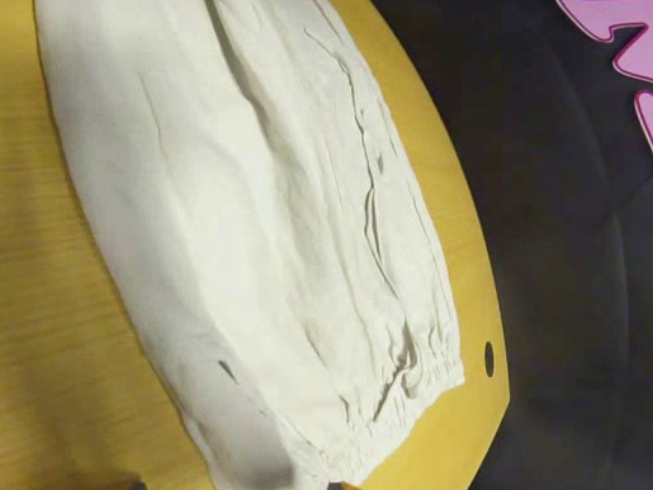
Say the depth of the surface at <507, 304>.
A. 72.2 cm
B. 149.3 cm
A. 72.2 cm
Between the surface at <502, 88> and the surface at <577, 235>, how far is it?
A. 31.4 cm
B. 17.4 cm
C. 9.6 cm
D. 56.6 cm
A. 31.4 cm
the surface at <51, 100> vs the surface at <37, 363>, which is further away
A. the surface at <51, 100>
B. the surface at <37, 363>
A. the surface at <51, 100>
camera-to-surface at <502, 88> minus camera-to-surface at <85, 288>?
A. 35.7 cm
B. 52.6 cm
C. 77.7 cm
B. 52.6 cm
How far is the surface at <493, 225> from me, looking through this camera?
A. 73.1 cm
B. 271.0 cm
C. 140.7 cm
A. 73.1 cm
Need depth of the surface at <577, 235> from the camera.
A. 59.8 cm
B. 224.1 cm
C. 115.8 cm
A. 59.8 cm
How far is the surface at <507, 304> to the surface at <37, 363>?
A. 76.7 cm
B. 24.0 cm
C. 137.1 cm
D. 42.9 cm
A. 76.7 cm
